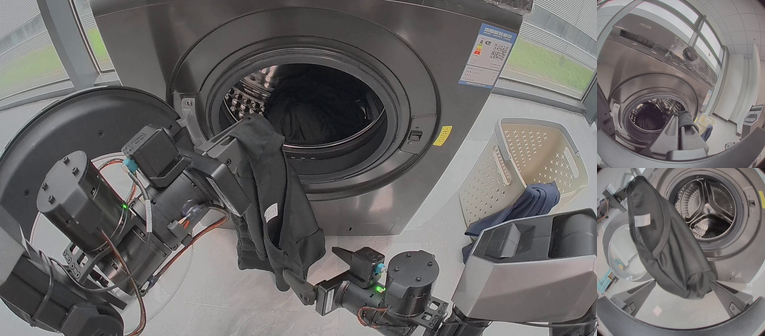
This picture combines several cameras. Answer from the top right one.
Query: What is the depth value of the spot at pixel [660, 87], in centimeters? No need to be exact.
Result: approximately 19 centimeters
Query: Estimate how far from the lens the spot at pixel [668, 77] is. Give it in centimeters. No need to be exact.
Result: approximately 19 centimeters
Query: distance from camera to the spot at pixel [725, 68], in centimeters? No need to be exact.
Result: approximately 183 centimeters
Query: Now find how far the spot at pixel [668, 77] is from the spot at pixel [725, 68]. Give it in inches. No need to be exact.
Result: approximately 98 inches
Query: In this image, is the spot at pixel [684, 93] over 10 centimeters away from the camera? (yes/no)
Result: yes
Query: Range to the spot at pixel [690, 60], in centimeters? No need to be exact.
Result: approximately 21 centimeters
